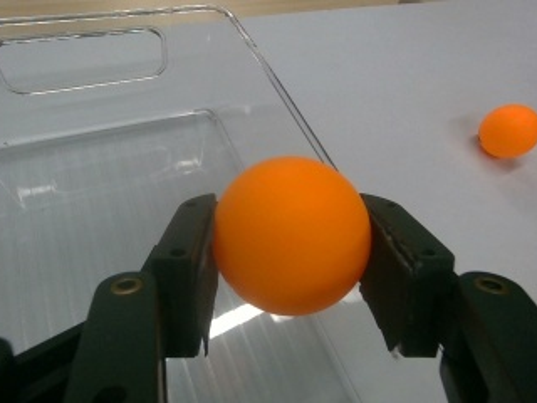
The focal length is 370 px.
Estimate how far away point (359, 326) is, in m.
0.194
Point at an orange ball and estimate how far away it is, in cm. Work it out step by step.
Position in the image: (512, 126)
Edges: (510, 104), (510, 157)
Span in pixels = 157 - 104 = 53 px
True span ≈ 3.8 cm
Distance from the camera = focal length * true span / span in pixels = 370 * 3.8 / 53 = 26.5 cm
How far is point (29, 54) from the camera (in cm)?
26.5
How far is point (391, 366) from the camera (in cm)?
18.6
